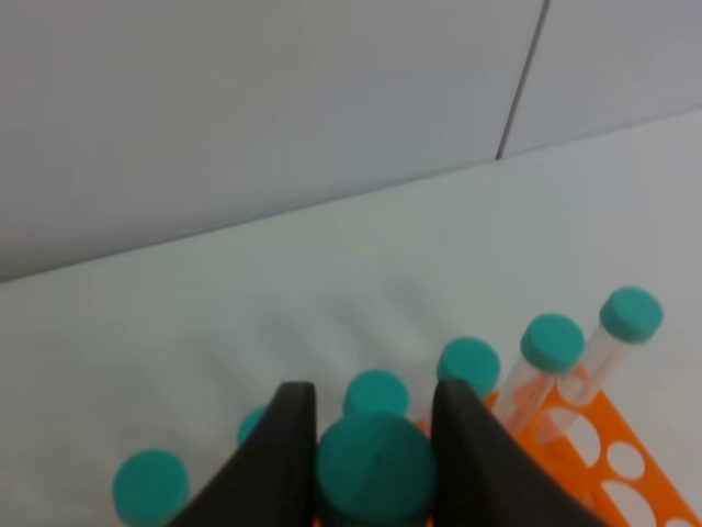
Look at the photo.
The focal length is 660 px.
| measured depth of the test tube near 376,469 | 4.1 inches |
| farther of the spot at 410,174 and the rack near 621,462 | the spot at 410,174 |
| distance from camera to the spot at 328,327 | 14.9 inches |
